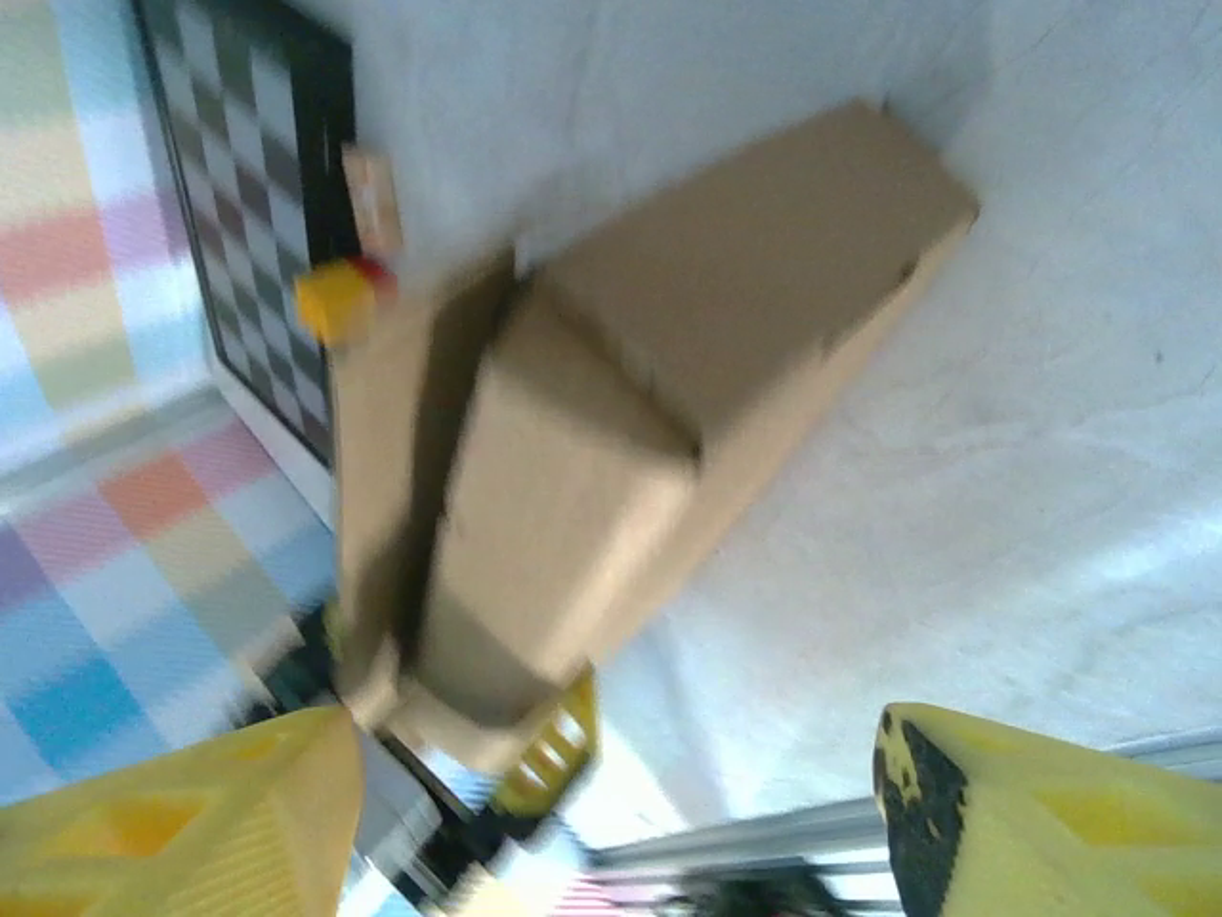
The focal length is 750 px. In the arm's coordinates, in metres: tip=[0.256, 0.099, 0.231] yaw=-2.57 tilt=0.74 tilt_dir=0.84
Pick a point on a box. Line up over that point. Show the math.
Box: pixel (728, 325)
Going straight down, the gripper lands at: (1093, 236)
Error right in the image ≈ -0.043 m
Error up in the image ≈ 0.010 m, ignoring height (the point only appears below the landing spot because of the viewpoint)
Image right, in the arm's axes = (cos(yaw), sin(yaw)) = (cos(-2.57), sin(-2.57)) = (-0.841, -0.541)
Image up, in the arm's axes = (-sin(yaw), cos(yaw)) = (0.541, -0.841)
Move = error right × image right + error up × image up = -0.043 × (-0.841, -0.541) + 0.010 × (0.541, -0.841) = (0.042, 0.015) m
Target = tip + move = (0.256, 0.099) + (0.042, 0.015) = (0.298, 0.114) m
Distance to move = √(0.042² + 0.015²) = 0.045 m
Lined up to begin with (within 0.02 m)? 0.045 ≥ 0.02, so no
